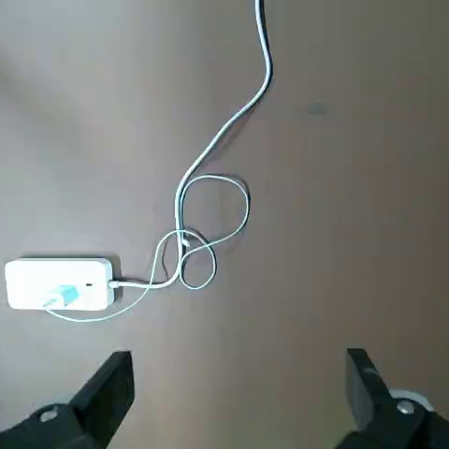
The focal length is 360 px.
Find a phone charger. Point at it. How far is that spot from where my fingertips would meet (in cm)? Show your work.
Where the fingertips would meet: pixel (243, 353), depth ~ 15.6 cm
Phone charger: pixel (57, 284), depth ~ 62.8 cm
Ahead = object depth - fingertip depth = 62.8 - 15.6 = 47.2 cm
Right of the fingertips ~ -35.0 cm
Down from the fingertips ~ 4.8 cm
Distance = sqrt(ahead**2 + right**2 + down**2) = sqrt(47.2**2 + (-35.0)**2 + 4.8**2) = 59.0 cm
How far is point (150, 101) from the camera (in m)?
0.605
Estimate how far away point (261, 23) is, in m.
0.575
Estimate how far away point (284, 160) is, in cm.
60.7
